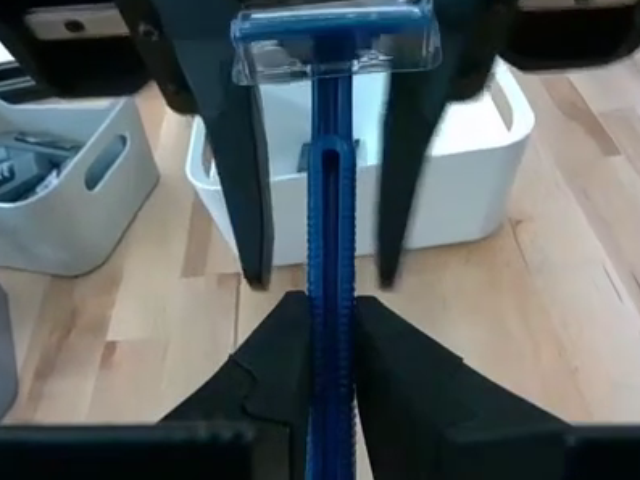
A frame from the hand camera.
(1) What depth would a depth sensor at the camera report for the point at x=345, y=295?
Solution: About 10.2 centimetres.
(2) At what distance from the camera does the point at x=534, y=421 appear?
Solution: About 6.1 centimetres.
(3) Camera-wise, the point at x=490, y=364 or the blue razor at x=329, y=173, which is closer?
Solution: The blue razor at x=329, y=173.
